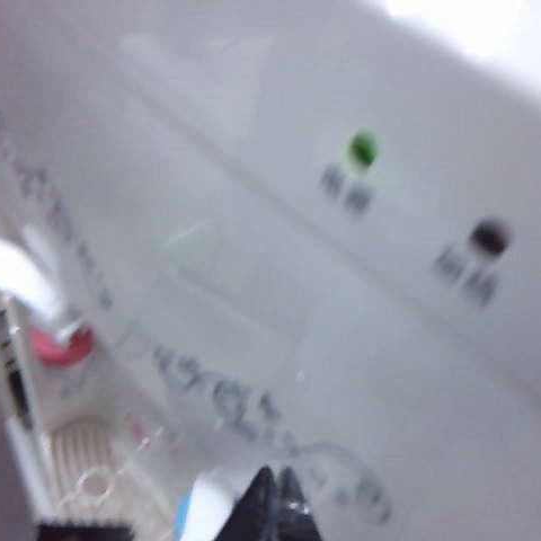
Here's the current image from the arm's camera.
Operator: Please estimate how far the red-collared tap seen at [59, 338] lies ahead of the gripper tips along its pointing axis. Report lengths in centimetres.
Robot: 10.5 cm ahead.
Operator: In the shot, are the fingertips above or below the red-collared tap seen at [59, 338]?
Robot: In the shot, the fingertips are below the red-collared tap seen at [59, 338].
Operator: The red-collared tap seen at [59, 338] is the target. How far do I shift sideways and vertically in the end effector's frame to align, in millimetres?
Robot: Go 103 mm left and 57 mm down.
